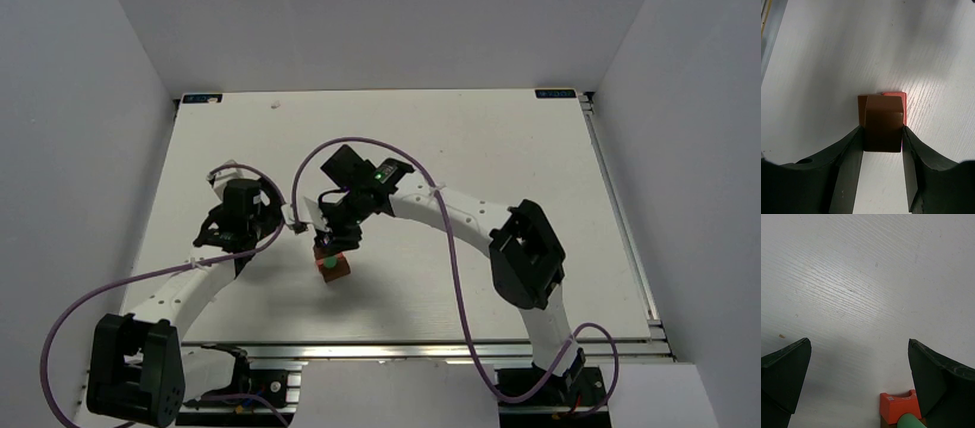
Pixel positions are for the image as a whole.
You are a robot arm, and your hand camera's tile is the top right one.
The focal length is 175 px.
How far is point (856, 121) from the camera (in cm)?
24.8
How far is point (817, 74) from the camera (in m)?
0.23
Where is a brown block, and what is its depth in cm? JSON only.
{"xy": [883, 125], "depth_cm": 13.8}
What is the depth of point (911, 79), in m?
0.25
